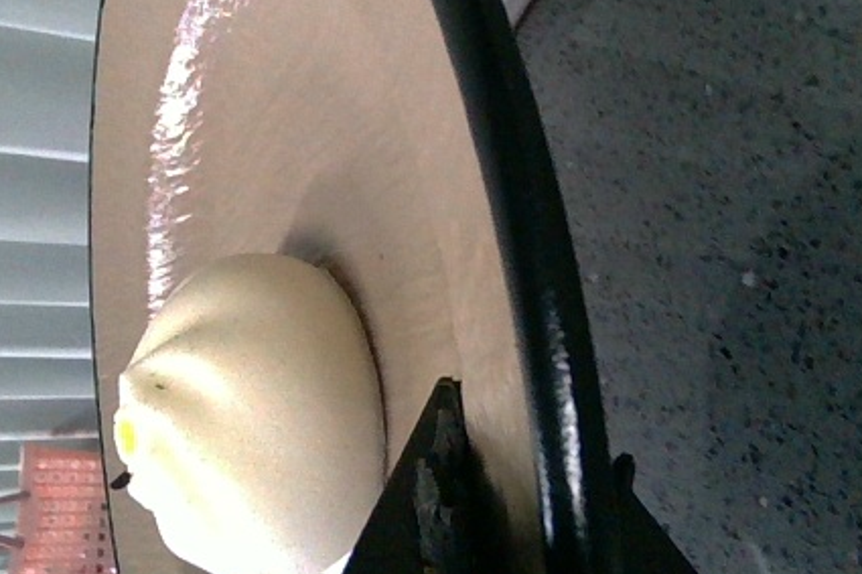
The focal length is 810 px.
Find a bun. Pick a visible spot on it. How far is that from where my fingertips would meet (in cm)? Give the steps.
Where the fingertips would meet: at (465, 402), depth ≈ 10.0 cm
Bun: at (248, 412), depth ≈ 13.4 cm
Ahead = object depth - fingertip depth = 13.4 - 10.0 = 3.4 cm
Right of the fingertips ≈ -3.3 cm
Down from the fingertips ≈ 0.9 cm
Straight-line distance = √(ahead² + right² + down²) = √(3.4² + (-3.3)² + 0.9²) = 4.8 cm
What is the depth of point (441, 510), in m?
0.072
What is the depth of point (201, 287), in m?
0.154
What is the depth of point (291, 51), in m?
0.159
